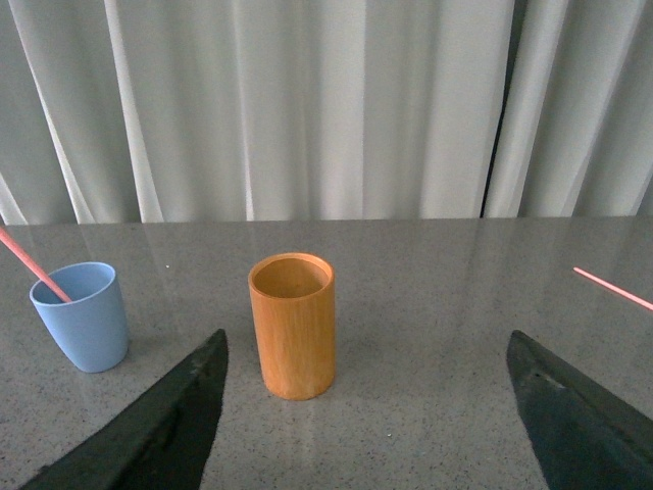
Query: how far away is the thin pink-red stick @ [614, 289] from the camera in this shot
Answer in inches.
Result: 22.4 in
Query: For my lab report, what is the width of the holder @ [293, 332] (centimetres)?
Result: 7.6 cm
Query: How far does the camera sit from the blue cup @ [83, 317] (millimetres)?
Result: 391 mm
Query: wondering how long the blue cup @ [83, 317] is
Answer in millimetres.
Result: 119 mm
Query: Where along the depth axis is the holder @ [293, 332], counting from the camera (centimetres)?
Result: 35.9 cm
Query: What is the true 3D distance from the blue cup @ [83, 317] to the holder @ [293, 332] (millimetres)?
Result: 209 mm
